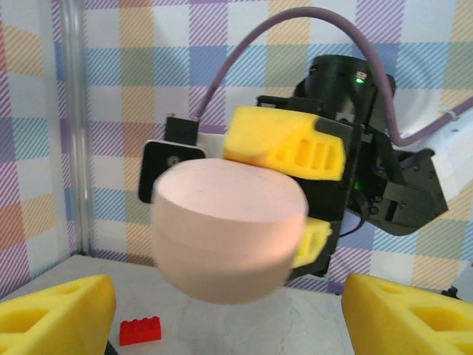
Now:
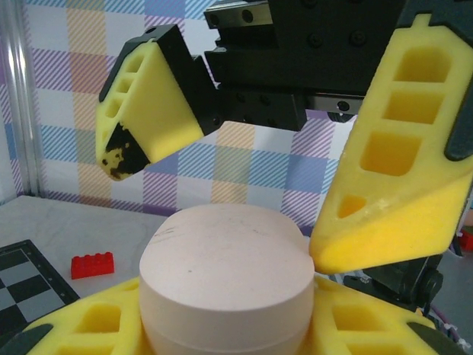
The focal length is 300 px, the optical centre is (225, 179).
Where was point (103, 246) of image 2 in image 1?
[151, 309]
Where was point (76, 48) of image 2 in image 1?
[128, 118]
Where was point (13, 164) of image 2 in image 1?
[69, 225]
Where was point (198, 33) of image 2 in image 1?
[238, 98]
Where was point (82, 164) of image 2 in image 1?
[130, 223]
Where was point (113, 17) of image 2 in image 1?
[161, 89]
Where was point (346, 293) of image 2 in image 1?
moved
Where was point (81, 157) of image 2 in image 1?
[129, 217]
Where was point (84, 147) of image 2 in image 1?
[133, 207]
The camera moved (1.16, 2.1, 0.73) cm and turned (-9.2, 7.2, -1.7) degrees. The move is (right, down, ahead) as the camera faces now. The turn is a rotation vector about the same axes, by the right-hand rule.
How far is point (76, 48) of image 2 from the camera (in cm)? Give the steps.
Same point in image 1: (128, 118)
Lens distortion: small
With the camera's turn undone = (128, 118) rotated by (9.2, -7.2, 1.7) degrees = (81, 57)
Parallax in y = 57 - 48 = 9 px, too small to triangulate
Depth ~ 67.0 cm
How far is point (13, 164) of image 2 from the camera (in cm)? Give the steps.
Same point in image 1: (69, 225)
Lens distortion: small
With the camera's turn undone = (69, 225) rotated by (9.2, -7.2, 1.7) degrees = (19, 173)
Parallax in y = 173 - 164 = 9 px, too small to triangulate
Depth ~ 72.5 cm
